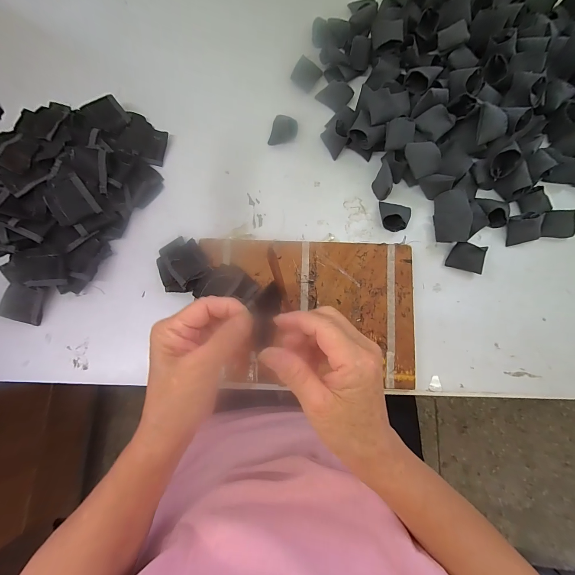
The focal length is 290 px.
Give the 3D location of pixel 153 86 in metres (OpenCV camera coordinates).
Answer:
(-0.201, -0.302, 0.428)

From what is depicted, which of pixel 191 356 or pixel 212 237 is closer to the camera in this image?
pixel 191 356

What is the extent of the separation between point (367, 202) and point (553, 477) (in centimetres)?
129.4

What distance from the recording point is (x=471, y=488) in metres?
1.005

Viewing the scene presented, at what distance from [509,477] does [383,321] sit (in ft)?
3.663

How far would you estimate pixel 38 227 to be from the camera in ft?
1.113

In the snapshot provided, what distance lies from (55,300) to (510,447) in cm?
139.1

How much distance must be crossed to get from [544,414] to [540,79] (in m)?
1.175

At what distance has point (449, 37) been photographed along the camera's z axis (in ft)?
1.246

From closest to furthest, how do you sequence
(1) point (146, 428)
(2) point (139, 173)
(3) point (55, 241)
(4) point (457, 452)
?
(1) point (146, 428) → (3) point (55, 241) → (2) point (139, 173) → (4) point (457, 452)

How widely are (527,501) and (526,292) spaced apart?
1087 mm

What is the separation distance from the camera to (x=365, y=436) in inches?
7.15

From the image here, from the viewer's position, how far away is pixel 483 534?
0.219m

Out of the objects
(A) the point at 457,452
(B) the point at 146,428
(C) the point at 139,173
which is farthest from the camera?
(A) the point at 457,452

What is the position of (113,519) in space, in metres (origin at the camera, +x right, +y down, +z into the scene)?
(-0.128, 0.171, 0.210)

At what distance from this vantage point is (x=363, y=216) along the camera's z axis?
0.384 metres

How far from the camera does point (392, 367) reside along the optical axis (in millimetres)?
340

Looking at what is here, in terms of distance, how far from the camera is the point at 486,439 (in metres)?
1.026

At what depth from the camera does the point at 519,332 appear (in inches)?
14.05

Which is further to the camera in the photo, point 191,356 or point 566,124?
point 566,124

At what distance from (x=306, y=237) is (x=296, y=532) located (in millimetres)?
302

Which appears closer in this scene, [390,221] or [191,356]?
[191,356]

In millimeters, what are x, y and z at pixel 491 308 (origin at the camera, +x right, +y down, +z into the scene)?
(258, 26, 361)
